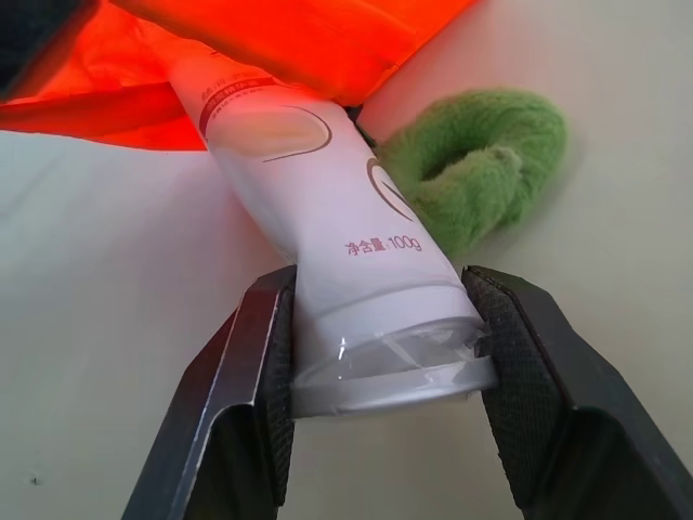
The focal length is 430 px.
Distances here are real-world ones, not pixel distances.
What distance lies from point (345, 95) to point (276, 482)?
106mm

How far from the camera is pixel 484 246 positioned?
0.376 feet

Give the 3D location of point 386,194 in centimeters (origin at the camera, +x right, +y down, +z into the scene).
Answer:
(1.1, -1.5, 10.0)

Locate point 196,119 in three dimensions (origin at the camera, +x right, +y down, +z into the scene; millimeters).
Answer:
(-45, -43, 132)

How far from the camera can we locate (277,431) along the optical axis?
0.217 ft

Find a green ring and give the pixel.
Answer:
(476, 173)

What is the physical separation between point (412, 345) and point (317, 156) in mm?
56

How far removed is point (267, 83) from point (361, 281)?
0.08 metres

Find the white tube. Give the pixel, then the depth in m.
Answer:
[315, 218], 0.094 m

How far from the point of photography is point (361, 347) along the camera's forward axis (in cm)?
7.3

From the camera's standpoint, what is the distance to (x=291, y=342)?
0.08m

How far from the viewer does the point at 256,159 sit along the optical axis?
0.11m

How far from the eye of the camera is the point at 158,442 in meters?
0.06

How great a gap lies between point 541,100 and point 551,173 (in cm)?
2.4

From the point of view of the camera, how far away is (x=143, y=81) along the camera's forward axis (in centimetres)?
14.2

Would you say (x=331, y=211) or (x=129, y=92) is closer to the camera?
(x=331, y=211)

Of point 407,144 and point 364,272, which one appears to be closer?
point 364,272

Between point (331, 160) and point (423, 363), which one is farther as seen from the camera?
point (331, 160)

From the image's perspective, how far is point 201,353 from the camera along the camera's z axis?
6.7 centimetres
